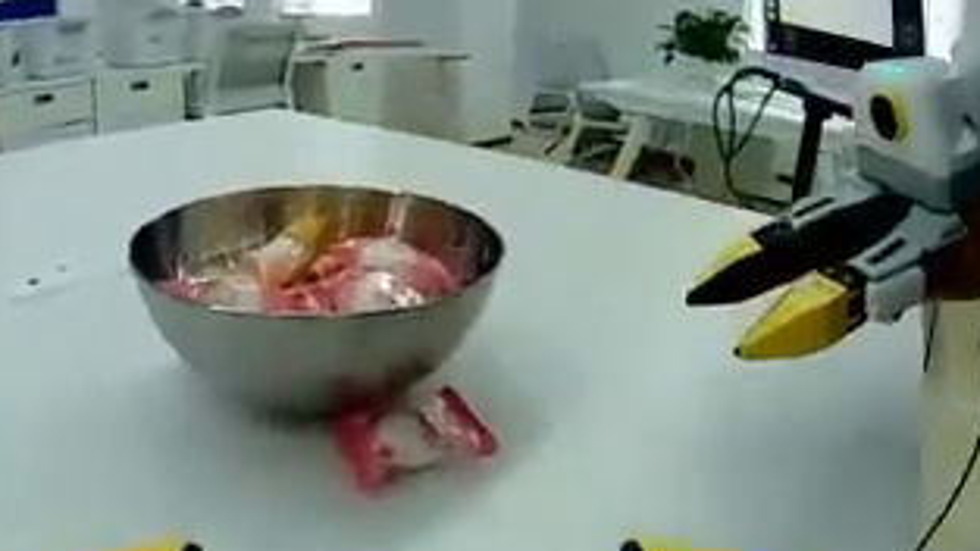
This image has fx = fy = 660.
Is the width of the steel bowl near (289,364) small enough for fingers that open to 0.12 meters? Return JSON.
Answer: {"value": false}
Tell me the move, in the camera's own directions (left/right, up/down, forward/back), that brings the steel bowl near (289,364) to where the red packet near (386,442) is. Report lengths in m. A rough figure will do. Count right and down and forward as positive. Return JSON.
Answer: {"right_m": 0.04, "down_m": 0.04, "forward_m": 0.02}
